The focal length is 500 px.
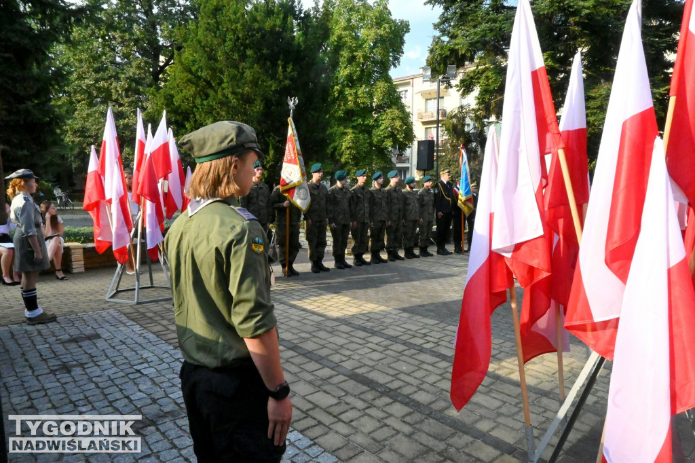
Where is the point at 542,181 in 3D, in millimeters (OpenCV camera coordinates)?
(1308, -334, 3336)

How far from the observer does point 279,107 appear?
77.1ft

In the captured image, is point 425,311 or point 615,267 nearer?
point 615,267

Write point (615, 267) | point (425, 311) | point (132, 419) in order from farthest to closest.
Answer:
point (425, 311), point (132, 419), point (615, 267)

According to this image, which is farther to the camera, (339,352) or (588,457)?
(339,352)

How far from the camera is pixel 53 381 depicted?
4.49m

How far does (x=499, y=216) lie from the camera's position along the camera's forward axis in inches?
117

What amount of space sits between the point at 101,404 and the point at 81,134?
2772 cm

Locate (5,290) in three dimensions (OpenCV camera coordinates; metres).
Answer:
(-5.99, 1.04, 8.72)

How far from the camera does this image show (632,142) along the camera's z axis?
2.40 m

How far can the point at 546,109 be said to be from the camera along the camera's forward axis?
300cm

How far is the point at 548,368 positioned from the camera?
4871 millimetres

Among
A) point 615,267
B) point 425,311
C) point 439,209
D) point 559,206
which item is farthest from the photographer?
point 439,209

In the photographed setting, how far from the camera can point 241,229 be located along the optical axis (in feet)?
5.96

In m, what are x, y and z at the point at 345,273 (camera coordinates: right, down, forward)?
(-0.04, 0.88, 10.48)

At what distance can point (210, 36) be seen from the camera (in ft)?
76.5

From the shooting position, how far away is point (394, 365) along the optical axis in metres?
4.89

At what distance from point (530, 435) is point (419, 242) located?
10.7 metres

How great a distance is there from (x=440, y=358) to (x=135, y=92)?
2715 cm

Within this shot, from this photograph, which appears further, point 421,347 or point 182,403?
point 421,347

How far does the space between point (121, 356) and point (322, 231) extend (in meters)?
5.67

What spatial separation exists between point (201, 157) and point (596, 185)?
1.88m

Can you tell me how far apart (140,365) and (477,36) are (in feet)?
72.9
